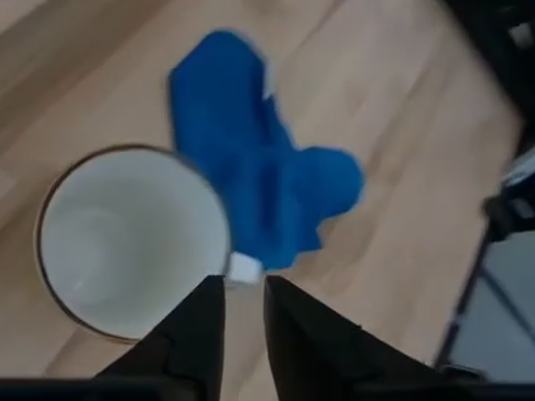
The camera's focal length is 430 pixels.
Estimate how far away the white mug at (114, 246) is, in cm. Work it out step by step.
Physical size: about 9.2 cm
Edge pixels: (43, 282), (217, 195)
Size in the image = sqrt((217 - 43)^2 + (282 - 195)^2) = 195 px
Depth = focal length * physical size / size in the image = 430 * 9.2 / 195 = 20.3 cm
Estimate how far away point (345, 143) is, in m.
0.439
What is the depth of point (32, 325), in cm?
27.9
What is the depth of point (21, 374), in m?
0.273
